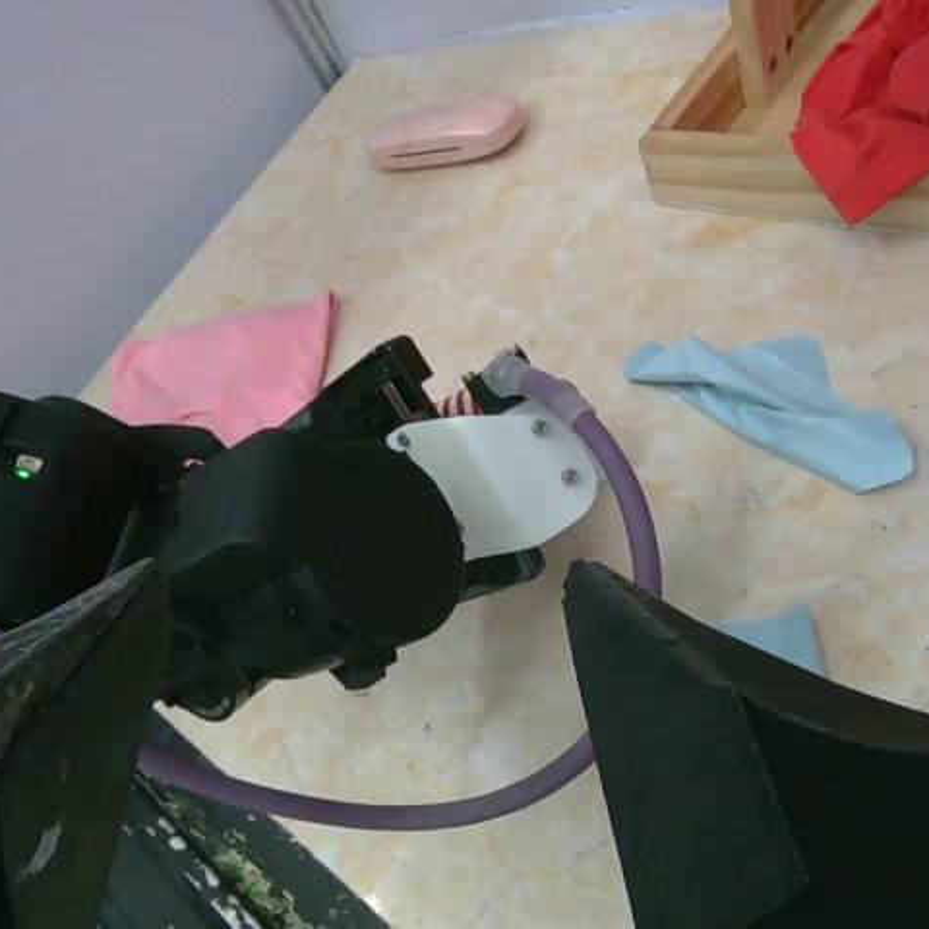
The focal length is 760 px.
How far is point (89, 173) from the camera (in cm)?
78.7
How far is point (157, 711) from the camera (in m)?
0.50
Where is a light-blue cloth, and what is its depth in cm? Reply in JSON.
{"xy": [767, 391], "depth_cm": 39.0}
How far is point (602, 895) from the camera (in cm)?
31.9
